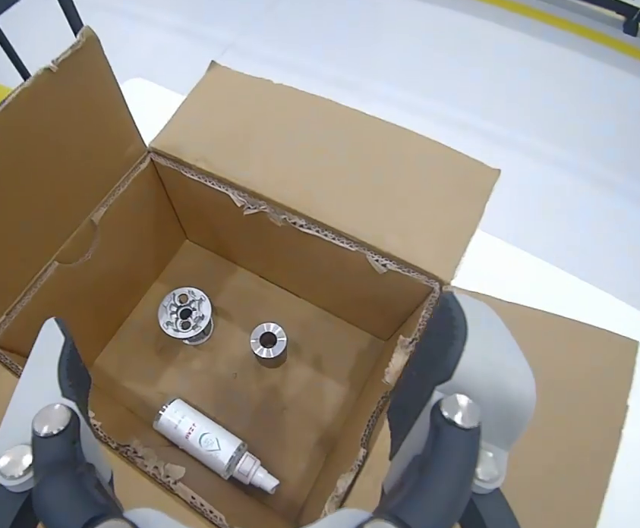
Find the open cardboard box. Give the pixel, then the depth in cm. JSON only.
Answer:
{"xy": [305, 268], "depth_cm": 38.3}

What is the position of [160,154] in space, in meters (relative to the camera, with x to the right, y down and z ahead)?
(-0.154, -0.103, 0.339)

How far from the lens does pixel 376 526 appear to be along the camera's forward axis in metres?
0.06

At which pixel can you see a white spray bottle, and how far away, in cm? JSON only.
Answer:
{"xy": [210, 446], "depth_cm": 33.0}

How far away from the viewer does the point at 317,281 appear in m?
0.39

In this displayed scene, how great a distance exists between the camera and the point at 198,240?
1.474 feet

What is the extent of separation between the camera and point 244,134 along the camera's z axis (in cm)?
34.2

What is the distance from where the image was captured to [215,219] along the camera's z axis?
1.271 ft

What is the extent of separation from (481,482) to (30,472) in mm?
95

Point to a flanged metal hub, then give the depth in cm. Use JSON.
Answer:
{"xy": [184, 315], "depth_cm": 37.6}

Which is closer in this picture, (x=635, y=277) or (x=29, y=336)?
(x=29, y=336)

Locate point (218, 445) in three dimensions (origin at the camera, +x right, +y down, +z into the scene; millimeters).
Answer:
(-97, 176, 331)

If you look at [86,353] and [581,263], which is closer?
[86,353]

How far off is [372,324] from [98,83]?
34.0 cm

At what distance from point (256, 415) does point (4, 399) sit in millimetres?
232

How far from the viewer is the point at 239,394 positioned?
38.9 centimetres

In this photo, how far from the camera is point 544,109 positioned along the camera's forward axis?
1.55 meters

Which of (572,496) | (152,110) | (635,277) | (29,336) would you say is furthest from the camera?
(635,277)

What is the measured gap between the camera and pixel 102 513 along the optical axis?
0.186 ft

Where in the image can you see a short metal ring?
[269, 341]

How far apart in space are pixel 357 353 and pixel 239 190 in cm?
22.5
